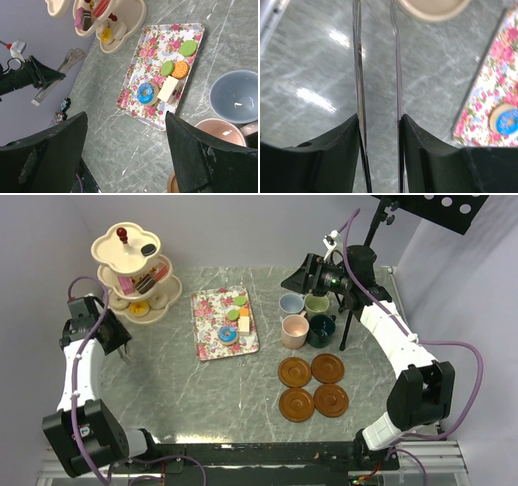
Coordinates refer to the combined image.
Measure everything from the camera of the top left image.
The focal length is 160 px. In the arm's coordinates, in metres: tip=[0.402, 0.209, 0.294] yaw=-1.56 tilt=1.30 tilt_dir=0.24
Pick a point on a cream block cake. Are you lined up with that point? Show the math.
Cream block cake: pixel (168, 89)
Spot straight below the gripper: (211, 136)
Gap right in the picture ≈ -0.076 m
Gap up in the picture ≈ 0.119 m
Picture right, in the arm's axes = (cos(yaw), sin(yaw)) = (cos(-1.56), sin(-1.56)) = (0.011, -1.000)
Picture up, in the arm's axes = (-sin(yaw), cos(yaw)) = (1.000, 0.011)
Move = gap right * picture right + gap up * picture up = -0.076 * (0.011, -1.000) + 0.119 * (1.000, 0.011) = (0.118, 0.077) m
Goal = tip + move = (0.402, 0.209) + (0.118, 0.077) = (0.520, 0.286) m
Length of the move = sqrt(0.118^2 + 0.077^2) = 0.141 m
Lined up (within 0.02 m)? 0.141 >= 0.02, so no
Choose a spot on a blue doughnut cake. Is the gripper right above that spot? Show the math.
Blue doughnut cake: pixel (144, 92)
Spot straight below the gripper: (211, 136)
Gap right in the picture ≈ -0.148 m
Gap up in the picture ≈ 0.127 m
Picture right, in the arm's axes = (cos(yaw), sin(yaw)) = (cos(-1.56), sin(-1.56)) = (0.011, -1.000)
Picture up, in the arm's axes = (-sin(yaw), cos(yaw)) = (1.000, 0.011)
Move = gap right * picture right + gap up * picture up = -0.148 * (0.011, -1.000) + 0.127 * (1.000, 0.011) = (0.125, 0.149) m
Goal = tip + move = (0.402, 0.209) + (0.125, 0.149) = (0.527, 0.358) m
Length of the move = sqrt(0.125^2 + 0.149^2) = 0.194 m
Lined up (within 0.02 m)? 0.194 >= 0.02, so no
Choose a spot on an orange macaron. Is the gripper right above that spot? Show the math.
Orange macaron: pixel (181, 69)
Spot straight below the gripper: (211, 136)
Gap right in the picture ≈ -0.041 m
Gap up in the picture ≈ 0.170 m
Picture right, in the arm's axes = (cos(yaw), sin(yaw)) = (cos(-1.56), sin(-1.56)) = (0.011, -1.000)
Picture up, in the arm's axes = (-sin(yaw), cos(yaw)) = (1.000, 0.011)
Move = gap right * picture right + gap up * picture up = -0.041 * (0.011, -1.000) + 0.170 * (1.000, 0.011) = (0.170, 0.043) m
Goal = tip + move = (0.402, 0.209) + (0.170, 0.043) = (0.572, 0.252) m
Length of the move = sqrt(0.170^2 + 0.043^2) = 0.175 m
Lined up (within 0.02 m)? 0.175 >= 0.02, so no
